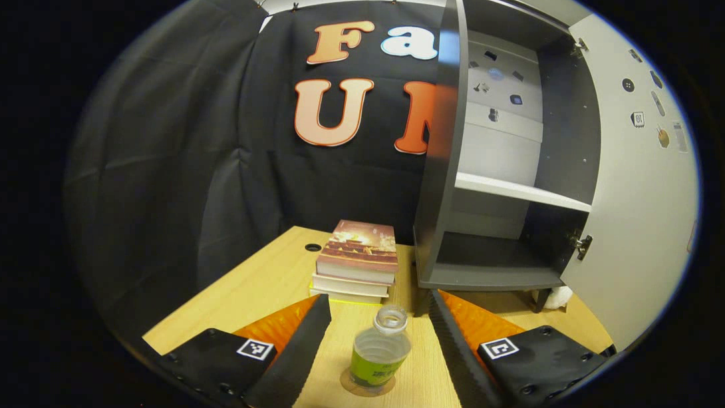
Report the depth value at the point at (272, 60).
674 millimetres
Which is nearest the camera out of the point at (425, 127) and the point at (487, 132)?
The point at (487, 132)
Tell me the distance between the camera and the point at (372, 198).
788 millimetres
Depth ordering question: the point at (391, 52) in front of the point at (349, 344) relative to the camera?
No
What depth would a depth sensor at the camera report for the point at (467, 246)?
477 millimetres
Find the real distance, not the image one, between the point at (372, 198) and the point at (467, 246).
410 millimetres
